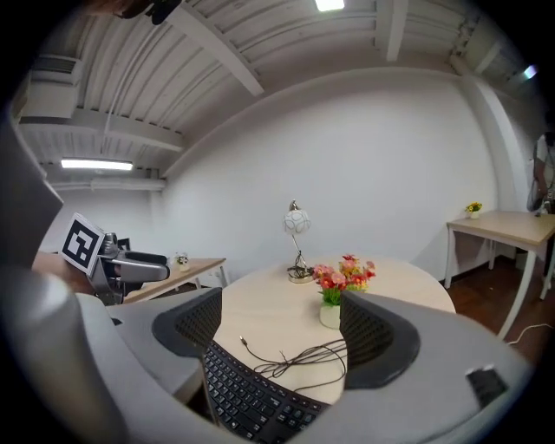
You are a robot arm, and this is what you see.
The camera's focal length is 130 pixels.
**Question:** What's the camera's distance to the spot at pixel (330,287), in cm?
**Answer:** 28.9cm.

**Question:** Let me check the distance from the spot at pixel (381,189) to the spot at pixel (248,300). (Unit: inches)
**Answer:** 55.7in.

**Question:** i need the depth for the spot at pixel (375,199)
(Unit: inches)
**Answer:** 43.1in.

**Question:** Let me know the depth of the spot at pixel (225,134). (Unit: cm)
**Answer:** 163.8cm.

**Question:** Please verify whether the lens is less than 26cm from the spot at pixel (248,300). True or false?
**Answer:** False.

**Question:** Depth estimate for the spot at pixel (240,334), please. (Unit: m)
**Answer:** 0.331m.

